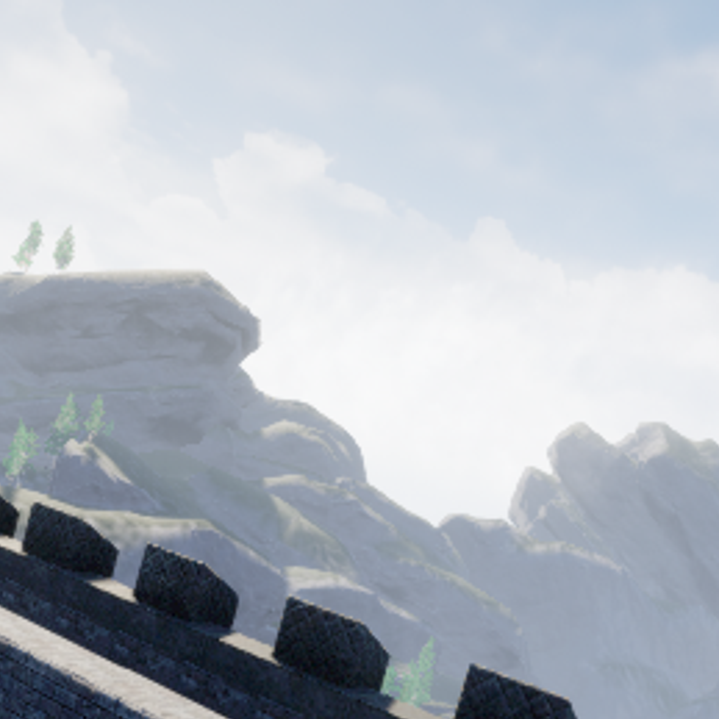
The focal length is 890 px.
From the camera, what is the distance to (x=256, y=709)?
12440mm

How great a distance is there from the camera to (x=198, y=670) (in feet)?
42.9

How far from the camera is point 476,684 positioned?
11378mm

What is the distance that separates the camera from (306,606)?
42.0 feet

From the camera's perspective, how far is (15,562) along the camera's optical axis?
610 inches

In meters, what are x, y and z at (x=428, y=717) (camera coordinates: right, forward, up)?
(0.97, 11.89, -5.02)

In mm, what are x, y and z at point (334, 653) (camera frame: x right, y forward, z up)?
(-368, 12406, -4308)

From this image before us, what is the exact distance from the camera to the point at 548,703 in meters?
10.9

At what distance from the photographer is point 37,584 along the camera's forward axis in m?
15.1

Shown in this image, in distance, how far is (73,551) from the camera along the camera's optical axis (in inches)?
603

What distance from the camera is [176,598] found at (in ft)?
45.8
